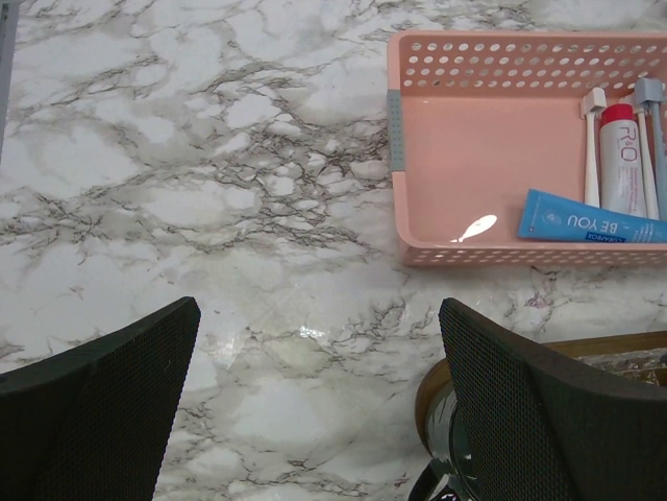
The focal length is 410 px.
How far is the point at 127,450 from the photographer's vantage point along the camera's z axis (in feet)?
0.324

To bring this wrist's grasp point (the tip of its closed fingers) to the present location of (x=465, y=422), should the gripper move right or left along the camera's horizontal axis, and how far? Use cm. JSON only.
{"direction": "right", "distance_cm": 4.5}

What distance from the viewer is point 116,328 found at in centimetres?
37.4

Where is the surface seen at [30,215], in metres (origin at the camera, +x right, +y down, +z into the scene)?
(-0.308, -0.040, 0.406)

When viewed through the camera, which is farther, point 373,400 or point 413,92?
point 413,92

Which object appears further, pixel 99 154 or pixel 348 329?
pixel 99 154

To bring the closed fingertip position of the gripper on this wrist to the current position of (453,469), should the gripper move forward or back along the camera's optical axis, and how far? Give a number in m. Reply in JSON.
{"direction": "forward", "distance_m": 0.091}

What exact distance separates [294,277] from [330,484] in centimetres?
18.2

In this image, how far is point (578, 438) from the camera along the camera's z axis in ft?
0.213

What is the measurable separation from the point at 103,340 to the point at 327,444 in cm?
28.6

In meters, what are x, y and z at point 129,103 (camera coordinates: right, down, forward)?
(-0.228, -0.167, 0.445)

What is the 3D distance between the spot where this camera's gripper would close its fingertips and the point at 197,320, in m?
0.045

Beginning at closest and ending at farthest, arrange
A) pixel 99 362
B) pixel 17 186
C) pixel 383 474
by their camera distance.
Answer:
1. pixel 99 362
2. pixel 383 474
3. pixel 17 186

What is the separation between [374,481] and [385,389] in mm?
74

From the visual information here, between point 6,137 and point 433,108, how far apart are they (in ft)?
1.505

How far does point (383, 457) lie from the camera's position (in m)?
0.345

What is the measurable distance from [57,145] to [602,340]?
564 mm

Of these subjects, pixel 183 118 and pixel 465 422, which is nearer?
pixel 465 422

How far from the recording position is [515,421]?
0.289ft

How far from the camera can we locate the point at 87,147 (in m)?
0.429

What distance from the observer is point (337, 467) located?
34.2 centimetres

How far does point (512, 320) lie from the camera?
0.378m

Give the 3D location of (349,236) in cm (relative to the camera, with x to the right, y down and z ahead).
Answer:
(1.2, -1.9, 40.2)

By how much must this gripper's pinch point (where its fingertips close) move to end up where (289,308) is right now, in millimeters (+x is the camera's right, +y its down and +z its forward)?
(-38, 30, 232)

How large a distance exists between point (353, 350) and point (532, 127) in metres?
0.302

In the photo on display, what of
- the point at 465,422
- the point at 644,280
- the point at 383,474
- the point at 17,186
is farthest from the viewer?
the point at 17,186

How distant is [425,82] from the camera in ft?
1.396
